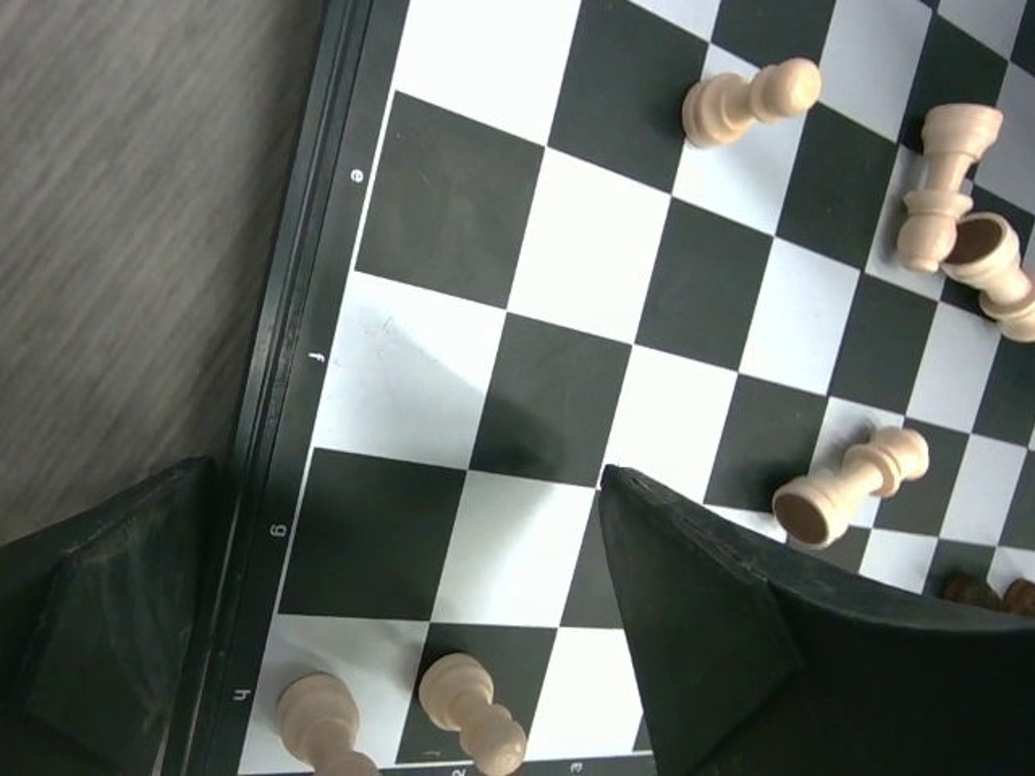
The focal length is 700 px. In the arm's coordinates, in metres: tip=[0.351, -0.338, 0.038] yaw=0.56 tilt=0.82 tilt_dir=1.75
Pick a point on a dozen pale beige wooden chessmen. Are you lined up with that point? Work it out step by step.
Dozen pale beige wooden chessmen: pixel (815, 500)
Where the gripper would land, going straight down: (403, 475)
Gap right in the picture ≈ 0.109 m
Gap up in the picture ≈ -0.014 m
Picture right, in the arm's axes = (cos(yaw), sin(yaw)) = (cos(0.56), sin(0.56)) = (0.847, 0.531)
Picture up, in the arm's axes = (-sin(yaw), cos(yaw)) = (-0.531, 0.847)
Move = gap right × picture right + gap up × picture up = 0.109 × (0.847, 0.531) + (-0.014) × (-0.531, 0.847) = (0.100, 0.046) m
New position = tip + move = (0.351, -0.338) + (0.100, 0.046) = (0.451, -0.292) m
Length of the move = √(0.100² + 0.046²) = 0.110 m
Lined up (within 0.02 m)? 0.110 ≥ 0.02, so no
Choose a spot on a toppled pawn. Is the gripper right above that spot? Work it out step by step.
Toppled pawn: pixel (730, 101)
Where the gripper would land, going straight down: (403, 475)
Gap right in the picture ≈ 0.068 m
Gap up in the picture ≈ 0.080 m
Picture right, in the arm's axes = (cos(yaw), sin(yaw)) = (cos(0.56), sin(0.56)) = (0.847, 0.531)
Picture up, in the arm's axes = (-sin(yaw), cos(yaw)) = (-0.531, 0.847)
Move = gap right × picture right + gap up × picture up = 0.068 × (0.847, 0.531) + 0.080 × (-0.531, 0.847) = (0.015, 0.104) m
New position = tip + move = (0.351, -0.338) + (0.015, 0.104) = (0.366, -0.234) m
Length of the move = √(0.015² + 0.104²) = 0.105 m
Lined up (within 0.02 m)? 0.105 ≥ 0.02, so no
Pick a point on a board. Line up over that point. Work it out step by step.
Board: pixel (602, 295)
Where the gripper would land, going straight down: (403, 475)
Gap right in the picture ≈ 0.048 m
Gap up in the picture ≈ 0.039 m
Picture right, in the arm's axes = (cos(yaw), sin(yaw)) = (cos(0.56), sin(0.56)) = (0.847, 0.531)
Picture up, in the arm's axes = (-sin(yaw), cos(yaw)) = (-0.531, 0.847)
Move = gap right × picture right + gap up × picture up = 0.048 × (0.847, 0.531) + 0.039 × (-0.531, 0.847) = (0.020, 0.059) m
New position = tip + move = (0.351, -0.338) + (0.020, 0.059) = (0.371, -0.279) m
Length of the move = √(0.020² + 0.059²) = 0.062 m
Lined up before moving (within 0.02 m)? 0.062 ≥ 0.02, so no
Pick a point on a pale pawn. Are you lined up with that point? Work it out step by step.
Pale pawn: pixel (316, 707)
Where the gripper would land, going straight down: (403, 475)
Gap right in the picture ≈ -0.022 m
Gap up in the picture ≈ -0.044 m
Picture right, in the arm's axes = (cos(yaw), sin(yaw)) = (cos(0.56), sin(0.56)) = (0.847, 0.531)
Picture up, in the arm's axes = (-sin(yaw), cos(yaw)) = (-0.531, 0.847)
Move = gap right × picture right + gap up × picture up = -0.022 × (0.847, 0.531) + (-0.044) × (-0.531, 0.847) = (0.005, -0.049) m
New position = tip + move = (0.351, -0.338) + (0.005, -0.049) = (0.356, -0.387) m
Length of the move = √(0.005² + (-0.049)²) = 0.049 m
Lined up (within 0.02 m)? 0.049 ≥ 0.02, so no
